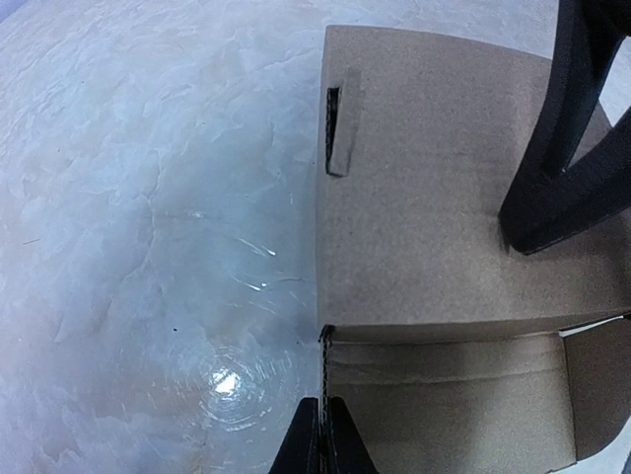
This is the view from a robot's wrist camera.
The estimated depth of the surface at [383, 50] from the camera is 95 millimeters.
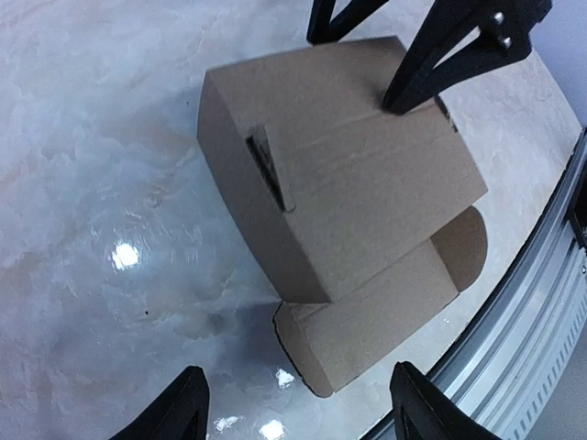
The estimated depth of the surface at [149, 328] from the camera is 143 millimeters.
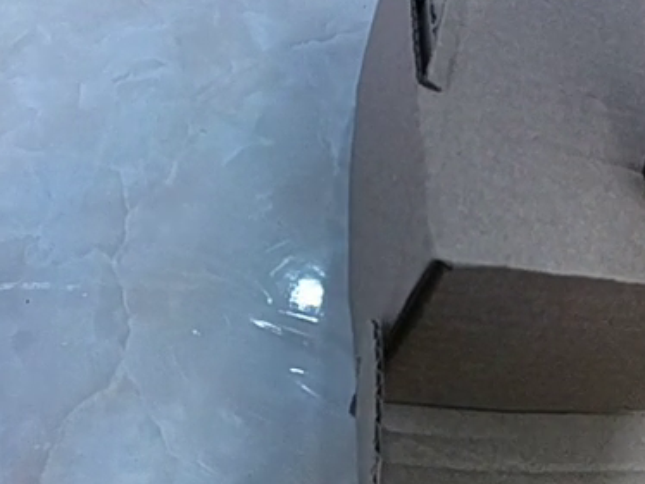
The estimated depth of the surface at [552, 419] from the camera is 128 millimeters.
